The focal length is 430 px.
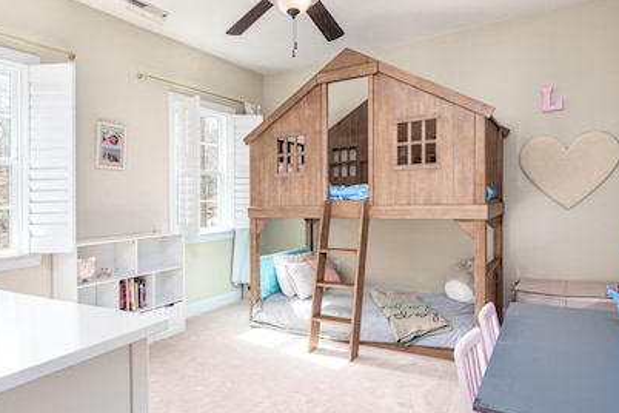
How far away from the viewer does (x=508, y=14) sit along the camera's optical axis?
3778 mm

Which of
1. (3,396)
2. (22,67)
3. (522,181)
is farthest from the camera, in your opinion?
(522,181)

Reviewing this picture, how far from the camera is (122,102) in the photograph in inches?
150

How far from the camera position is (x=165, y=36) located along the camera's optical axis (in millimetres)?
4181

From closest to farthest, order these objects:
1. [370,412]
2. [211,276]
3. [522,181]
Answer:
[370,412] → [522,181] → [211,276]

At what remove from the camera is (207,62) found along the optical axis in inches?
184

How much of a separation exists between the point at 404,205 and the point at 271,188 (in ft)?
3.99

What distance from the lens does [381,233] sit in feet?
15.0

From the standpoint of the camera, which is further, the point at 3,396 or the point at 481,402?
the point at 481,402

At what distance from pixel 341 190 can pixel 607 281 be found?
2.31 meters

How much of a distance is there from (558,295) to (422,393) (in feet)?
4.44

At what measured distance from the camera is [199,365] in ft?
10.2

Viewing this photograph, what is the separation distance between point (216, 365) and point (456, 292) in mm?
2160

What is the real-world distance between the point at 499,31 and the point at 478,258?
7.18 ft

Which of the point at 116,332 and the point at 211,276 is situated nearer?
the point at 116,332

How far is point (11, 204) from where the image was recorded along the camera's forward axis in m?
3.13

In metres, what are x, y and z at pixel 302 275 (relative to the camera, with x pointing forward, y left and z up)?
(4.00, 0.06, -0.65)

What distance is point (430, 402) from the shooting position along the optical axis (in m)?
2.52

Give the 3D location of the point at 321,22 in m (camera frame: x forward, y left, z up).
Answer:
(2.90, -0.08, 1.20)

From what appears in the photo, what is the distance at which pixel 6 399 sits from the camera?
0.84 meters

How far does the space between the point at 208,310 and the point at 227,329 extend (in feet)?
2.40

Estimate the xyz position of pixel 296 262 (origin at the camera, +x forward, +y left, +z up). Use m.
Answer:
(4.16, 0.13, -0.55)

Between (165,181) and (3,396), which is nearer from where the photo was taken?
(3,396)
